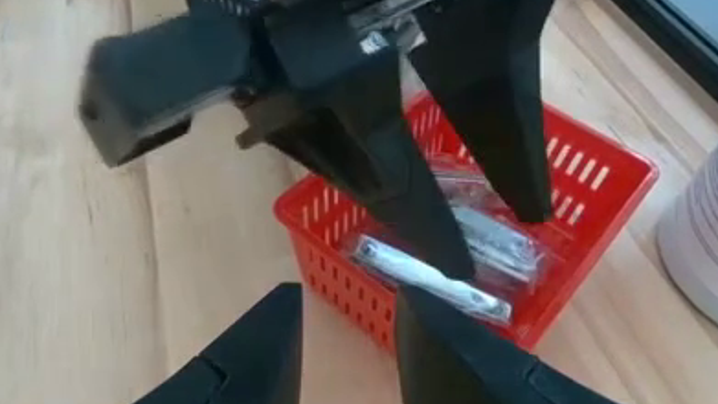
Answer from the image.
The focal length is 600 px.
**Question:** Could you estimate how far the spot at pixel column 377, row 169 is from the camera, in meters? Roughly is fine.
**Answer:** 0.17 m

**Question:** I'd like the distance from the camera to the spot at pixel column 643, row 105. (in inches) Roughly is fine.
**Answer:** 17 in

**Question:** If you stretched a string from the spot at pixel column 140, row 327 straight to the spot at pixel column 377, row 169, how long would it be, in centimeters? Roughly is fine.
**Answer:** 15 cm

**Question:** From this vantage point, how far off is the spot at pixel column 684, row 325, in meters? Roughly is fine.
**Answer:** 0.30 m

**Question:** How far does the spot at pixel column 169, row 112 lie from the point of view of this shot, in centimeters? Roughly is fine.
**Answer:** 12 cm

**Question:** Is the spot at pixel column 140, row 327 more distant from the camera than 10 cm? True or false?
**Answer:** true

